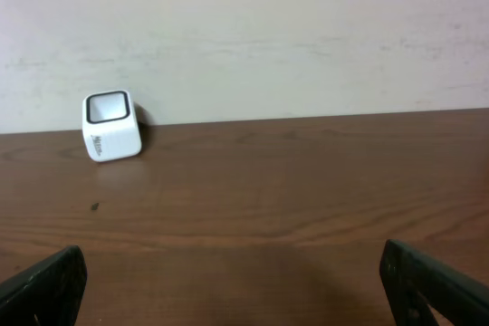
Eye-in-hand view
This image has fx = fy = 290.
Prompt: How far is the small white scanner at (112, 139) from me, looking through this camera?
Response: Approximately 0.477 m

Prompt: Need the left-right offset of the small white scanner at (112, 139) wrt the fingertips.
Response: Left by 0.189 m

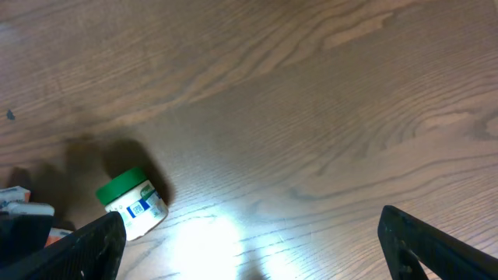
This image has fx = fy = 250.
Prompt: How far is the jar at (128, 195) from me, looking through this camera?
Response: Approximately 0.323 m

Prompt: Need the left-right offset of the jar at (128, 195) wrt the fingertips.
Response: Left by 0.153 m

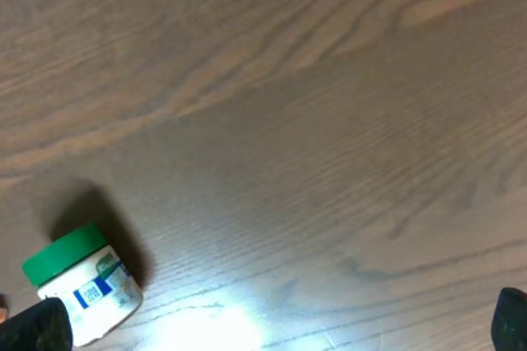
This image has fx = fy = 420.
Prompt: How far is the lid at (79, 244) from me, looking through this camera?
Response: Approximately 0.340 m

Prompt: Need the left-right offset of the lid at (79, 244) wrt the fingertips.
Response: Left by 0.159 m

